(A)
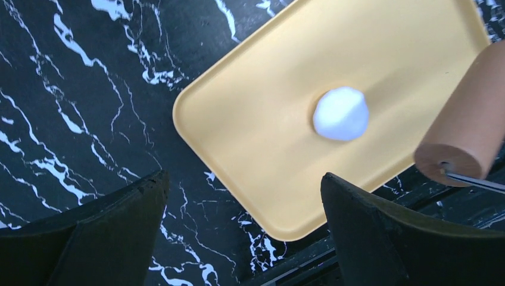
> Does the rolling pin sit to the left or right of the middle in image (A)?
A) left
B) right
B) right
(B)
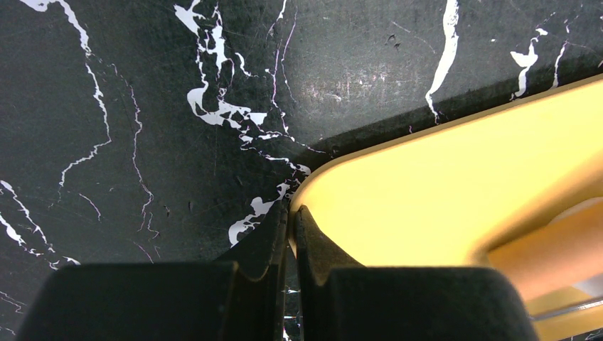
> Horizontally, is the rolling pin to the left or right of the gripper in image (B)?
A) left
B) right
B) right
